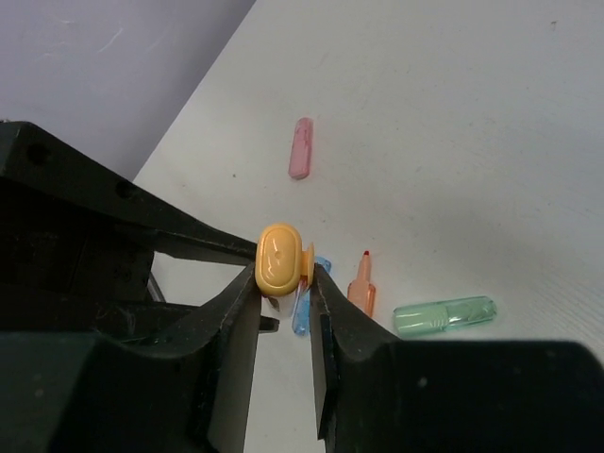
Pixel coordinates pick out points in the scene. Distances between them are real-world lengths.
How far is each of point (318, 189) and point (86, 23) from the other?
0.486 metres

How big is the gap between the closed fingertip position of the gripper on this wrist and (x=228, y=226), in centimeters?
38.4

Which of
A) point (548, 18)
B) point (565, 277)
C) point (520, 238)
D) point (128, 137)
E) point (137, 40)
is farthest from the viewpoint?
point (128, 137)

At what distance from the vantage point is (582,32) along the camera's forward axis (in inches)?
12.87

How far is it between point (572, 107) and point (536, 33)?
92mm

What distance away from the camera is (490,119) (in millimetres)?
351

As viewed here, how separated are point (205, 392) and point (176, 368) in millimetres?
18

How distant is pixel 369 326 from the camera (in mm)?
86

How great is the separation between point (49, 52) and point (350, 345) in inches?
28.65

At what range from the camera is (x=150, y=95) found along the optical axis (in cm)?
70.3

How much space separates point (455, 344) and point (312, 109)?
492mm

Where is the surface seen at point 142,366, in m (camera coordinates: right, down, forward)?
(-0.019, 0.016, 0.044)

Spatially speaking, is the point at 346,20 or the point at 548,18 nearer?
the point at 548,18

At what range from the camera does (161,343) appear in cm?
7.0

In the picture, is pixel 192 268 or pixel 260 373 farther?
pixel 192 268

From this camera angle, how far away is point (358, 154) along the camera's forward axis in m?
0.428

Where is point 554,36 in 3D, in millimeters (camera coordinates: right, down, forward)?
(235, -182, 340)

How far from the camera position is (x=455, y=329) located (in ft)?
1.028

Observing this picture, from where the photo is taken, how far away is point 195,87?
0.740m

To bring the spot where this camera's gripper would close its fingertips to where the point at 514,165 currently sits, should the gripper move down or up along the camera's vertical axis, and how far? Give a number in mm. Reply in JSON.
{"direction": "up", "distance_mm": 75}

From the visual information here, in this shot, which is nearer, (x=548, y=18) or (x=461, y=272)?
(x=461, y=272)

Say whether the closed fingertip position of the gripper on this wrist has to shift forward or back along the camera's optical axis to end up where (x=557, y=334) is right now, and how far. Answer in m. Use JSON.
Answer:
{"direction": "forward", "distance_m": 0.122}

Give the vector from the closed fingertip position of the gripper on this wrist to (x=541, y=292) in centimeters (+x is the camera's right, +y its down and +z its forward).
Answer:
(19.3, 3.0, 13.6)

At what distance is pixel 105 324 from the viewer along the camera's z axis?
0.452ft

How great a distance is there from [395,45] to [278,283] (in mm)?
428

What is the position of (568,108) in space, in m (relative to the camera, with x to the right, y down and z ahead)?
(0.229, -0.107, 0.314)

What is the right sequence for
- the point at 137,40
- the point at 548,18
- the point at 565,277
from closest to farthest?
the point at 565,277, the point at 548,18, the point at 137,40
